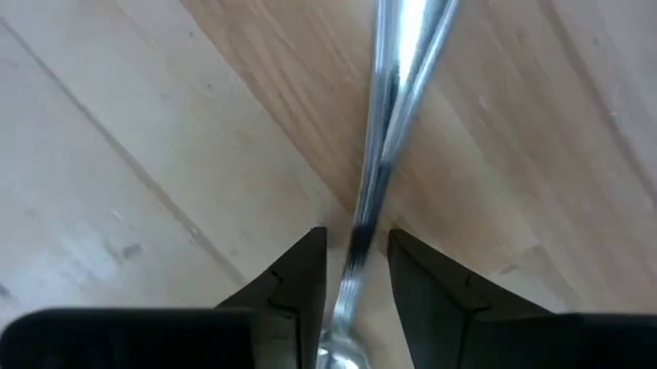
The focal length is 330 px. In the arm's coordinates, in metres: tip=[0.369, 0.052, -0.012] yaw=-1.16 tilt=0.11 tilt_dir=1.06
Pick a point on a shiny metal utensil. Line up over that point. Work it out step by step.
Shiny metal utensil: at (414, 21)
Spot straight below the gripper: (362, 244)
Gap right in the picture ~ 0.011 m
Gap up in the picture ~ 0.066 m
Picture right, in the arm's axes = (cos(yaw), sin(yaw)) = (cos(-1.16), sin(-1.16)) = (0.399, -0.917)
Picture up, in the arm's axes = (-sin(yaw), cos(yaw)) = (0.917, 0.399)
Move = gap right * picture right + gap up * picture up = 0.011 * (0.399, -0.917) + 0.066 * (0.917, 0.399) = (0.065, 0.016) m
New position = tip + move = (0.369, 0.052) + (0.065, 0.016) = (0.434, 0.068) m
Length of the move = sqrt(0.065**2 + 0.016**2) = 0.067 m
Lined up before the move (within 0.02 m)? 0.067 >= 0.02, so no
